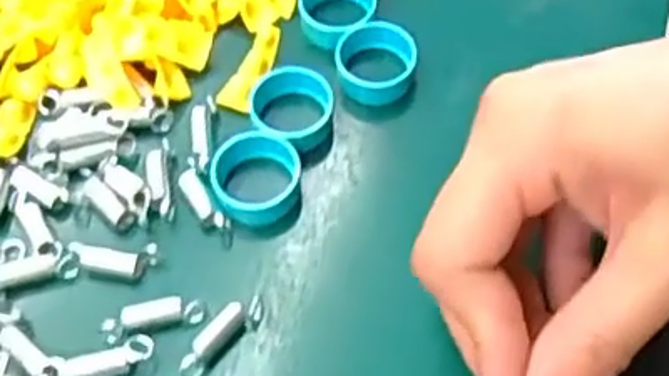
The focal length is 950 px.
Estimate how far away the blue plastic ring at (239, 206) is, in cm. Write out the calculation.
Edge pixels: (253, 129), (253, 230)
Actual size ≈ 3.0 cm
Size in the image = 230 - 129 = 101 px
Distance = focal length * actual size / size in the image = 950 * 3.0 / 101 = 28.2 cm
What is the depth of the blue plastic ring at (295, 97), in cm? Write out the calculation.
Edge pixels: (301, 66), (301, 155)
Actual size ≈ 2.8 cm
Size in the image = 155 - 66 = 89 px
Distance = focal length * actual size / size in the image = 950 * 2.8 / 89 = 29.9 cm
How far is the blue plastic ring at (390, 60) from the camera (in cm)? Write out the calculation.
Edge pixels: (375, 20), (375, 108)
Actual size ≈ 2.8 cm
Size in the image = 108 - 20 = 88 px
Distance = focal length * actual size / size in the image = 950 * 2.8 / 88 = 30.2 cm
